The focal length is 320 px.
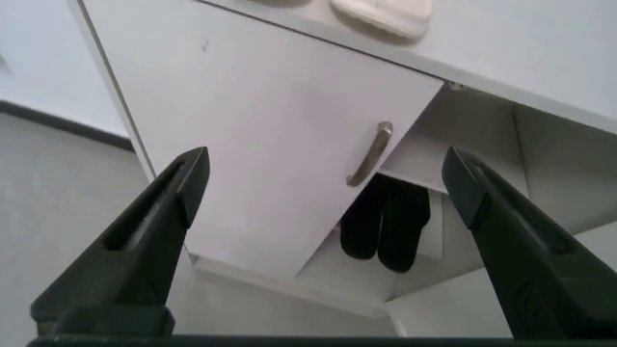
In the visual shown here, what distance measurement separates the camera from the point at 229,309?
879mm

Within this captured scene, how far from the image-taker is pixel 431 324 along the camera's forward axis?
631mm

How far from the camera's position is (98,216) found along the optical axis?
96.6 centimetres

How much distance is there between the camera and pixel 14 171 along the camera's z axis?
3.281 feet

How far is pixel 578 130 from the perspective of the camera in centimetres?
41.6

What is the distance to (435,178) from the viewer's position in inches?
19.54

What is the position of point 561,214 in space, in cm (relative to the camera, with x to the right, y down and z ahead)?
(33.2, 5.4, 40.7)

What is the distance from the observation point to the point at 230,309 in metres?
0.879

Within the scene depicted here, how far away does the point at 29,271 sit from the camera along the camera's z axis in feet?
2.844

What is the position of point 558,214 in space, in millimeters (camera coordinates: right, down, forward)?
(331, 55, 411)

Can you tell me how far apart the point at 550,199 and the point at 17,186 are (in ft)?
4.469
